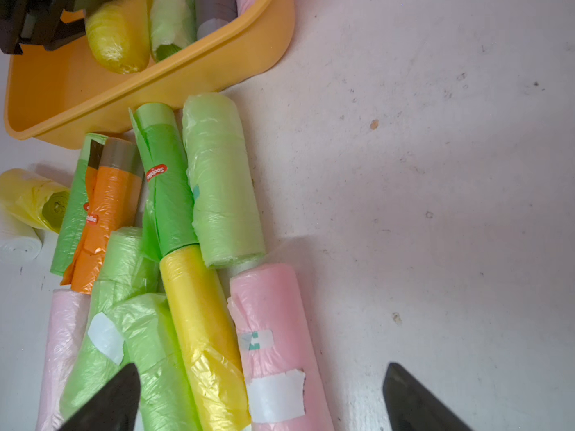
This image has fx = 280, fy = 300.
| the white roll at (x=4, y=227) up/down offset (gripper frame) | Down: 2.9 inches |
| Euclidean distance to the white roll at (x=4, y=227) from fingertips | 16.4 inches |
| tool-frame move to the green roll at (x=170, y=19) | Left: 3.4 inches / up: 5.2 inches / forward: 9.7 inches |
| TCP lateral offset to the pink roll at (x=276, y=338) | Right: 0.4 inches |
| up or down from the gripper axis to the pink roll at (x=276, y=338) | Down |
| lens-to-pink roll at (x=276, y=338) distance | 7.1 inches |
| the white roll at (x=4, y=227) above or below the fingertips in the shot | Above |
